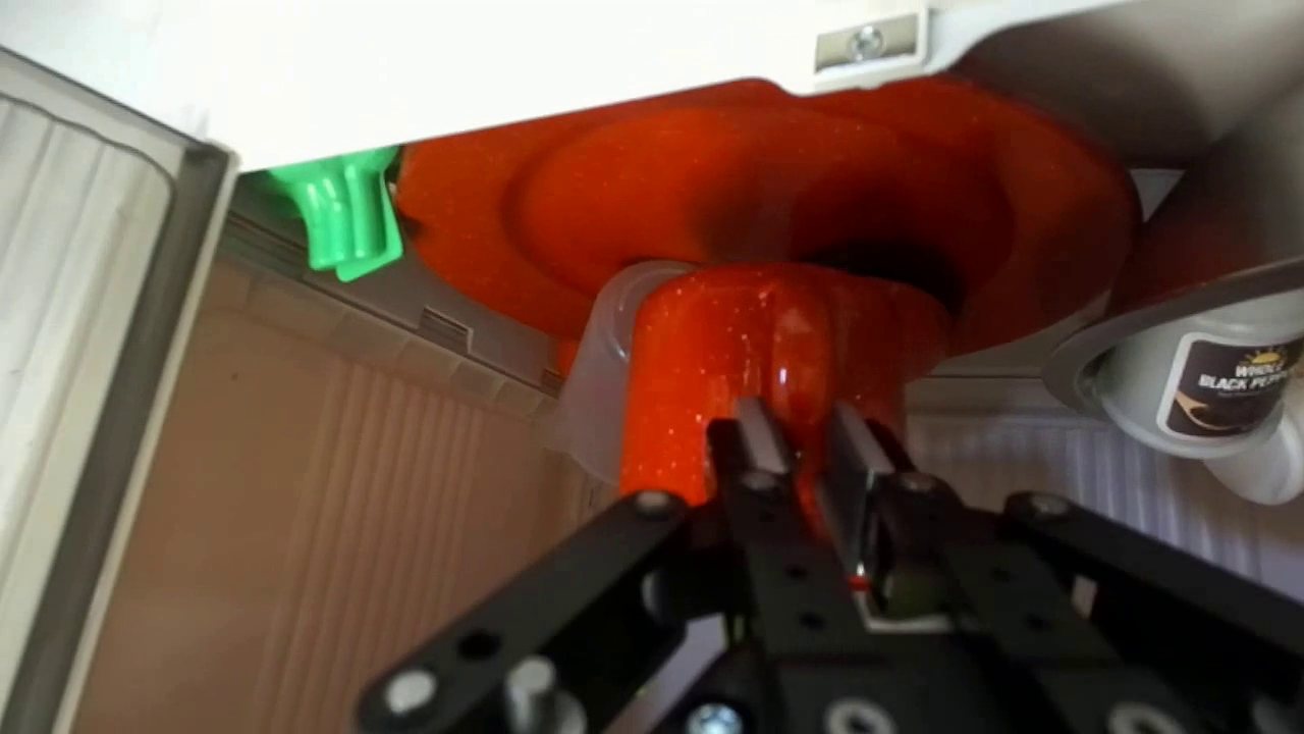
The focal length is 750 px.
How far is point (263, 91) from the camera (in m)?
0.213
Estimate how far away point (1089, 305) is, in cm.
27.9
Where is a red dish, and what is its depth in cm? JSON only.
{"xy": [653, 188], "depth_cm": 27.2}
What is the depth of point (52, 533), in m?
0.190
